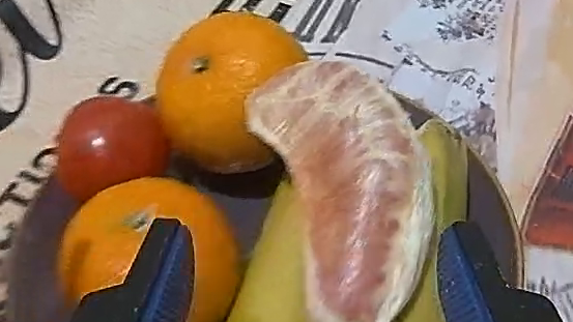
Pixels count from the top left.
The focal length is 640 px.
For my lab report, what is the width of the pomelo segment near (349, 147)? Maybe 4.0 centimeters.
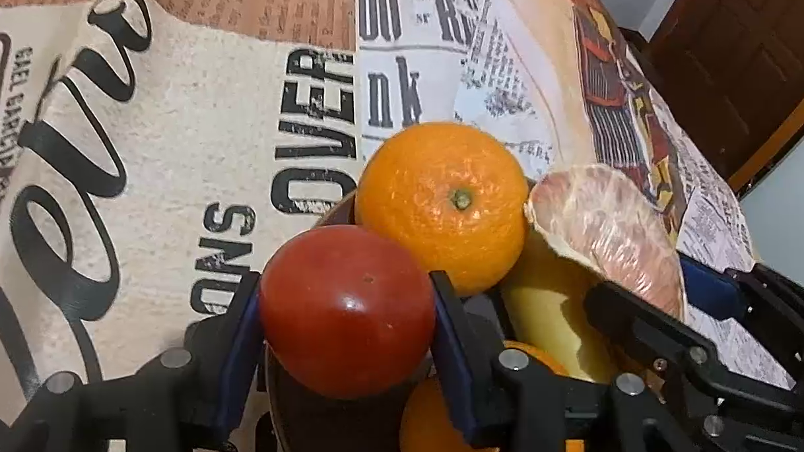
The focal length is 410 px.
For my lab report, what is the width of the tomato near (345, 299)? Maybe 4.3 centimeters.
